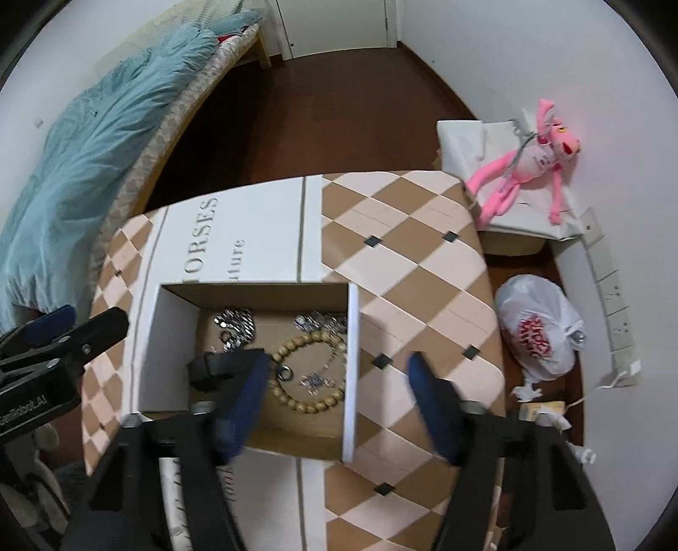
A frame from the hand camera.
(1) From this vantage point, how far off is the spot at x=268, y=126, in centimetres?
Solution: Its depth is about 109.7 cm.
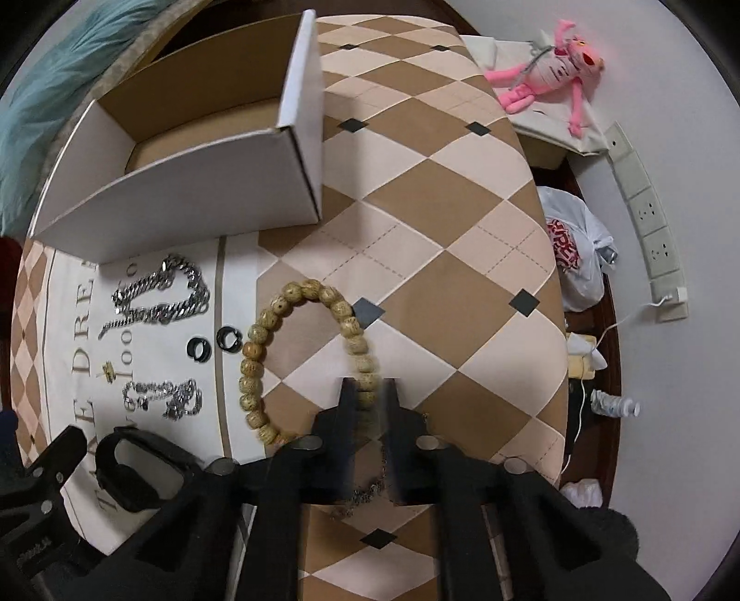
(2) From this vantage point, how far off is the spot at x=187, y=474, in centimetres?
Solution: Its depth is about 11.0 cm.
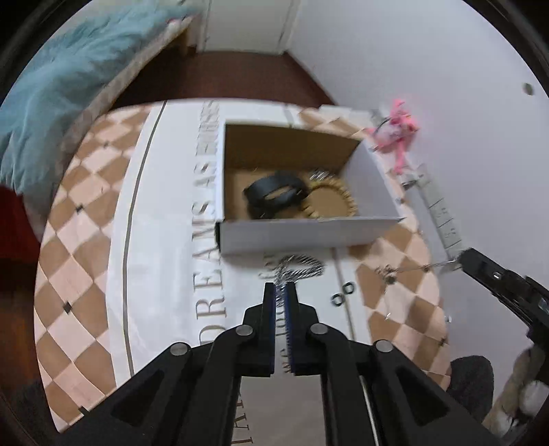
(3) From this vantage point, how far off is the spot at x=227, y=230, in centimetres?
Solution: Its depth is about 15.4 cm.
